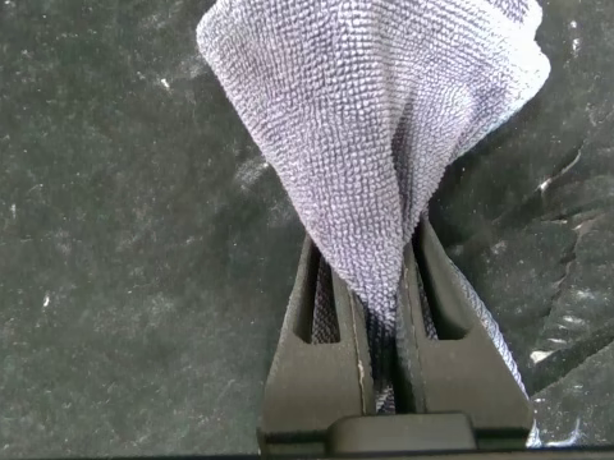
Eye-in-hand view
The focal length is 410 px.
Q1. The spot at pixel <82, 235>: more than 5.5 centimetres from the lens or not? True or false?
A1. True.

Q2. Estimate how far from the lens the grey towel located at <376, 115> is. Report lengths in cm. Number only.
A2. 7.4

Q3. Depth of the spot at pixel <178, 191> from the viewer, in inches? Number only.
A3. 4.8

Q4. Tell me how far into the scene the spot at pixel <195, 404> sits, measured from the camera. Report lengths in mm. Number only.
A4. 133

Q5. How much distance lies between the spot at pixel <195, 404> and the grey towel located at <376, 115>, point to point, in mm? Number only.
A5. 107

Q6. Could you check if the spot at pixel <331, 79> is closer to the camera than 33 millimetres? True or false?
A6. False.

